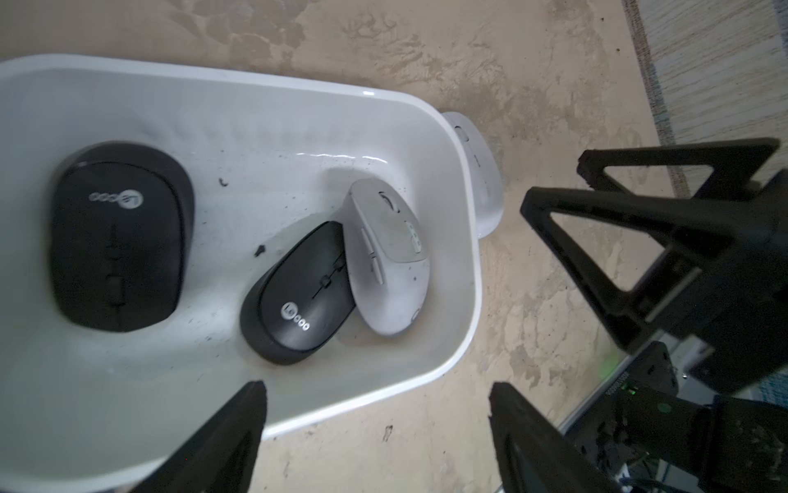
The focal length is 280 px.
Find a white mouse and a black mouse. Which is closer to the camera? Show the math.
White mouse: at (384, 245), depth ≈ 17.0 cm
Black mouse: at (124, 194), depth ≈ 13.8 cm
Depths: 13.8 < 17.0
Closer: black mouse
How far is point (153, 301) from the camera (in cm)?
14.4
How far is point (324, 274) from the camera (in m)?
0.177
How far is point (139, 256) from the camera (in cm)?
13.9
